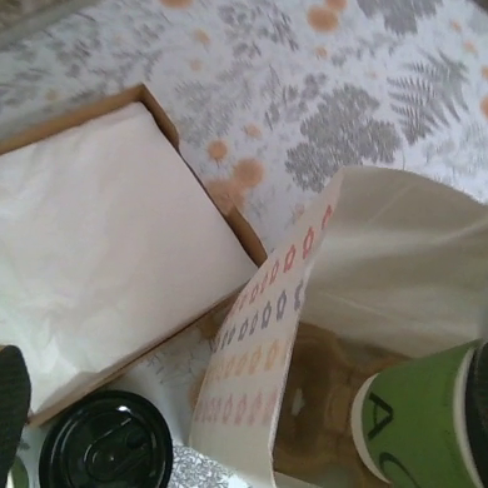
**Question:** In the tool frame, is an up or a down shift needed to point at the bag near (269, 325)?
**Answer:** down

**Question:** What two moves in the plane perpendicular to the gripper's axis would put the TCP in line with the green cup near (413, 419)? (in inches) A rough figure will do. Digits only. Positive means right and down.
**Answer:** (3, 5)

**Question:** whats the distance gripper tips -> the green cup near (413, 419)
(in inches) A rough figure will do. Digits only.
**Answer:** 6

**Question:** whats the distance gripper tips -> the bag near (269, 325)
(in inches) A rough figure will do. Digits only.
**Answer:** 5

